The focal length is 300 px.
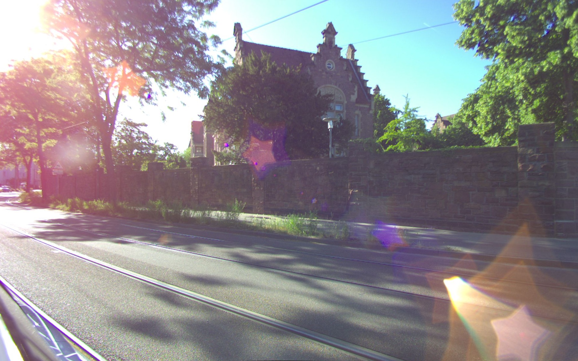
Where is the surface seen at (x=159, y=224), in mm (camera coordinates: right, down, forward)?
(-4886, 1715, 11723)

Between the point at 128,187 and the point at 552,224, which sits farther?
the point at 128,187

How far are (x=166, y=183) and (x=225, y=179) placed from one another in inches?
215

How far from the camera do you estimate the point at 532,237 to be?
24.1ft

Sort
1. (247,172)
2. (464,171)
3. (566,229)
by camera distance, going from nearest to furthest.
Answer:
(566,229)
(464,171)
(247,172)

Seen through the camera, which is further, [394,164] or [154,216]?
[154,216]

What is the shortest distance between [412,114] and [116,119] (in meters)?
41.9

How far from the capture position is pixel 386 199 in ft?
32.5

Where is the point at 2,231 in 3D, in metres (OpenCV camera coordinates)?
(-9.64, 1.72, 10.27)

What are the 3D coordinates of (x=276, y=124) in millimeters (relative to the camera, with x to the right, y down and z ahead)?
(-467, -3010, 16862)

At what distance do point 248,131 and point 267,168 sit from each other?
5.87m

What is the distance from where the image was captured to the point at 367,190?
10.2 m

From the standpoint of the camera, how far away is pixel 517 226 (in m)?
7.71

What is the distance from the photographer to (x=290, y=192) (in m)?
12.3

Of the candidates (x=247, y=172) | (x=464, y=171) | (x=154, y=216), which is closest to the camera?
(x=464, y=171)

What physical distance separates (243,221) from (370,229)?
15.7 ft

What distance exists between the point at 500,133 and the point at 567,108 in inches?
226

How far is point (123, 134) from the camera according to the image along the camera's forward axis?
140ft

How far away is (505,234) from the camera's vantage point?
7.79m

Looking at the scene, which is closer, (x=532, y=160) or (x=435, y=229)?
(x=532, y=160)

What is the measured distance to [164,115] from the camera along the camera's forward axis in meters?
20.1

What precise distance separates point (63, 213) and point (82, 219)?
16.4 ft

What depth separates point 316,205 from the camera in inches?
457
